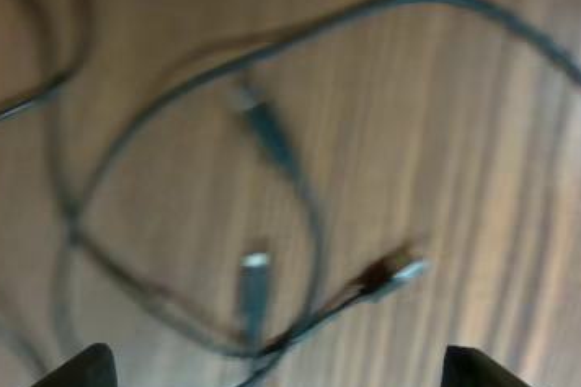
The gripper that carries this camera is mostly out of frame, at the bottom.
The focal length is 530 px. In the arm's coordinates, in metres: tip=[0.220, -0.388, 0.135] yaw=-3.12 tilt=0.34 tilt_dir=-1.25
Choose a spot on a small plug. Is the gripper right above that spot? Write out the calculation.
Small plug: pixel (402, 266)
Spot straight below the gripper: (321, 223)
Offset right in the picture ≈ 0.037 m
Offset up in the picture ≈ -0.018 m
Picture right, in the arm's axes = (cos(yaw), sin(yaw)) = (cos(-3.12), sin(-3.12)) = (-1.000, -0.022)
Picture up, in the arm's axes = (-sin(yaw), cos(yaw)) = (0.022, -1.000)
Move = offset right × picture right + offset up × picture up = 0.037 × (-1.000, -0.022) + (-0.018) × (0.022, -1.000) = (-0.037, 0.017) m
New position = tip + move = (0.220, -0.388) + (-0.037, 0.017) = (0.183, -0.371) m
Length of the move = √((-0.037)² + 0.017²) = 0.041 m
Lined up (within 0.02 m)? 0.041 ≥ 0.02, so no
